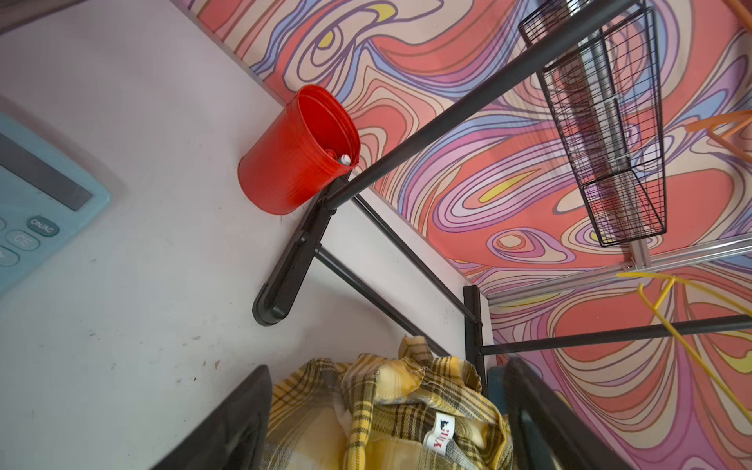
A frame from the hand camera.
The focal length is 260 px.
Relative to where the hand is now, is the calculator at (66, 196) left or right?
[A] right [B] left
[B]
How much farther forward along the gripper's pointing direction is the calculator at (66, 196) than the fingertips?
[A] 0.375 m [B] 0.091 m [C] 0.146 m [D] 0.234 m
[C]
